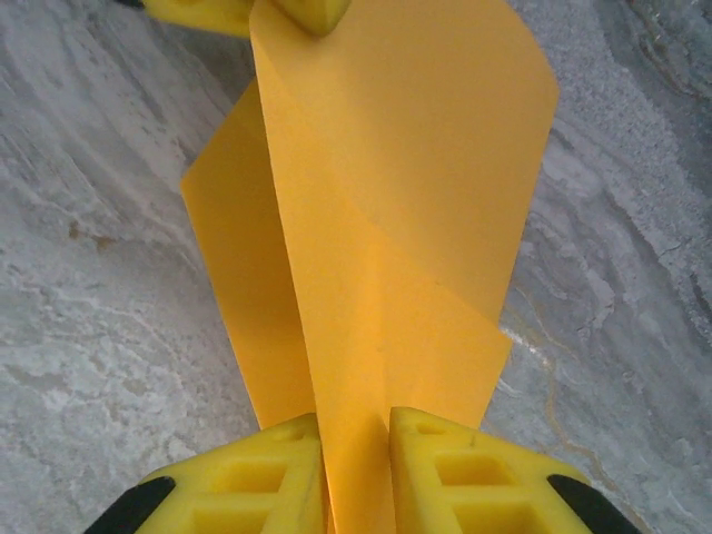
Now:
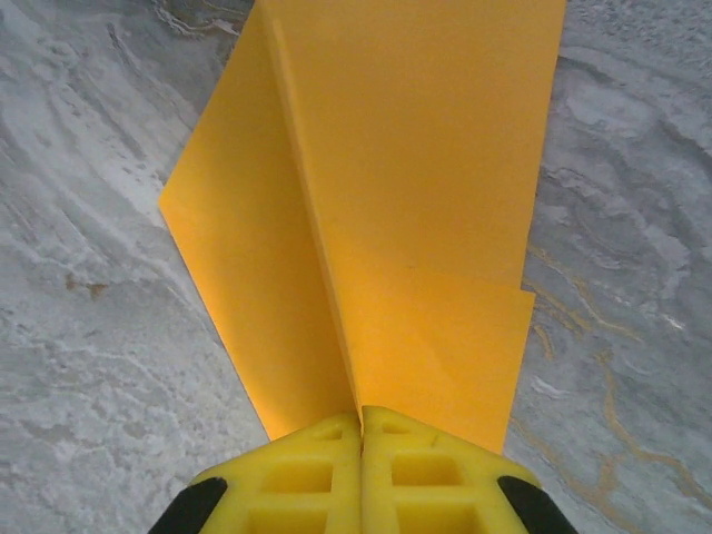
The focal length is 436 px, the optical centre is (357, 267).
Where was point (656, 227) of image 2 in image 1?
[594, 271]
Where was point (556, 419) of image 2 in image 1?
[511, 413]
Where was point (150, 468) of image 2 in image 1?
[149, 425]
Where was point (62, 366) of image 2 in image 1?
[59, 315]
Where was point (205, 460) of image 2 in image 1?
[206, 422]
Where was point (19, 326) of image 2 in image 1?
[10, 266]
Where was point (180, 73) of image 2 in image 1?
[209, 49]
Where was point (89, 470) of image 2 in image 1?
[82, 421]
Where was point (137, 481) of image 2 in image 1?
[134, 436]
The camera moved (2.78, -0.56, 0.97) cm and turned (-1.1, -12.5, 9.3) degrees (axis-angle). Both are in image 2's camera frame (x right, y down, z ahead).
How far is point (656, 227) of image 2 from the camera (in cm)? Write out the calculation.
Same point in image 1: (594, 271)
Lens distortion: small
With the camera's turn undone = (594, 271) rotated by (1.1, 12.5, -9.3) degrees = (732, 209)
Disparity in x = 732 − 656 = 76 px
Pixels from centre = 732 − 357 = 375 px
Depth = (focal length × move right − pixels from centre × move ahead) ÷ disparity = (436 × 2.78 − 375 × 0.97) ÷ 76 = (1212.08 − 363.75) ÷ 76 = 848.33 ÷ 76 = 11.2 cm
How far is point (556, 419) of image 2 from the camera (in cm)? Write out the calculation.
Same point in image 1: (511, 413)
Lens distortion: small
With the camera's turn undone = (511, 413) rotated by (1.1, 12.5, -9.3) degrees = (652, 382)
Disparity in x = 652 − 556 = 96 px
Pixels from centre = 652 − 357 = 295 px
Depth = (focal length × move right − pixels from centre × move ahead) ÷ disparity = (436 × 2.78 − 295 × 0.97) ÷ 96 = (1212.08 − 286.15) ÷ 96 = 925.93 ÷ 96 = 9.6 cm
